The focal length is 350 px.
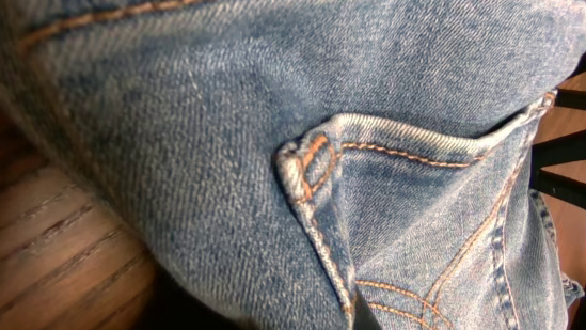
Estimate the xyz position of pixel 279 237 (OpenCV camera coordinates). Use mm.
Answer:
(-3, 14, 68)

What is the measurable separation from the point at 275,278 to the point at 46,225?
0.142 feet

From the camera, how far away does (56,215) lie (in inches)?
2.59

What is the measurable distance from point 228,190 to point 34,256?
0.037 meters

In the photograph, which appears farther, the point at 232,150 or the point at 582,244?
the point at 582,244

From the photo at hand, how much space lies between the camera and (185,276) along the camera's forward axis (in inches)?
2.61

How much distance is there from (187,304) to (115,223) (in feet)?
0.087

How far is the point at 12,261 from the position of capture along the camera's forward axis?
0.062 m

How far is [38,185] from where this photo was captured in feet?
0.209

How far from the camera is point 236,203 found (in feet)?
0.219

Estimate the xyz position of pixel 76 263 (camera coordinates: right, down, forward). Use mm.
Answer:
(-42, 19, 68)

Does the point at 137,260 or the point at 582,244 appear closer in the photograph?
the point at 137,260

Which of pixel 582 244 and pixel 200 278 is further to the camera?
pixel 582 244

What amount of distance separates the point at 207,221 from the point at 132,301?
2.9 centimetres

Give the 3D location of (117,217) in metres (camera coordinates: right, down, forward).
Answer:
(-0.036, 0.011, 0.073)

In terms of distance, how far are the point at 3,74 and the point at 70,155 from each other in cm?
1.5

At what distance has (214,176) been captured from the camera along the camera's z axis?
0.066m

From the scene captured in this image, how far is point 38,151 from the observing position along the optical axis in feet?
0.207

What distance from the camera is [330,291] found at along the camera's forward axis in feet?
0.225

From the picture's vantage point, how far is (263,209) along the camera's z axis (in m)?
0.068
